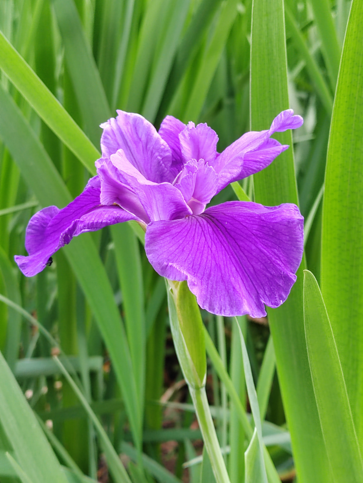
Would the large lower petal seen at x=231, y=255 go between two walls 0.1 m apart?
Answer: Yes.
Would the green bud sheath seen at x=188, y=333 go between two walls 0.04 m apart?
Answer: Yes.
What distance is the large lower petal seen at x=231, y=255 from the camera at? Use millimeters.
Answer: Measured from the camera, the large lower petal seen at x=231, y=255 is 263 mm away.
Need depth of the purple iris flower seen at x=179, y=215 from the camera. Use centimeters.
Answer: The range from the camera to the purple iris flower seen at x=179, y=215 is 28.2 cm.
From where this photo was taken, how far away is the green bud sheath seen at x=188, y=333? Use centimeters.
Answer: The depth of the green bud sheath seen at x=188, y=333 is 28.5 cm.
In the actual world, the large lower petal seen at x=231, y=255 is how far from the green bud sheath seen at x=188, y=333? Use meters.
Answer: Taking depth into account, the large lower petal seen at x=231, y=255 and the green bud sheath seen at x=188, y=333 are 0.048 m apart.
